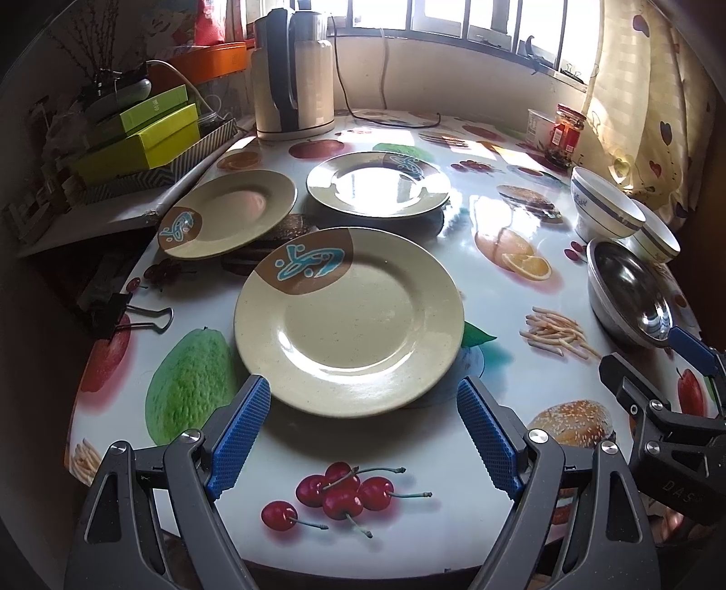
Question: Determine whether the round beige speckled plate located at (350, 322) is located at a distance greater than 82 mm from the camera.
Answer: yes

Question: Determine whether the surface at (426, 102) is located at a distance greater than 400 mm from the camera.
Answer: yes

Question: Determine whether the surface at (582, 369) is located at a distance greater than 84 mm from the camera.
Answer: yes

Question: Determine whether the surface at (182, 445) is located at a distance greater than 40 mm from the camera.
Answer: yes

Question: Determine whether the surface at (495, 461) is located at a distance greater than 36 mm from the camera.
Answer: yes

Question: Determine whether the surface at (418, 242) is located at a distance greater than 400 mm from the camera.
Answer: no

